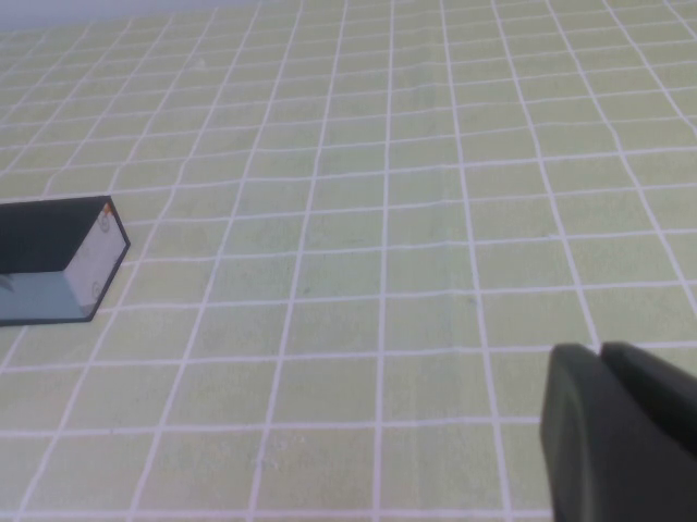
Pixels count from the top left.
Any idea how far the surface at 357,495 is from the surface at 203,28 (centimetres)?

Approximately 57.8 cm.

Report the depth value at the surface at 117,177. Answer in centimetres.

Around 49.2 cm.

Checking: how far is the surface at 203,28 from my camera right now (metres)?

Roughly 0.702 m.

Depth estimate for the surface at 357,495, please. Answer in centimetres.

26.9 cm from the camera.

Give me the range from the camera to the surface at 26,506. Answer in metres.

It's 0.285 m away.

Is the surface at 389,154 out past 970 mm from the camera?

no

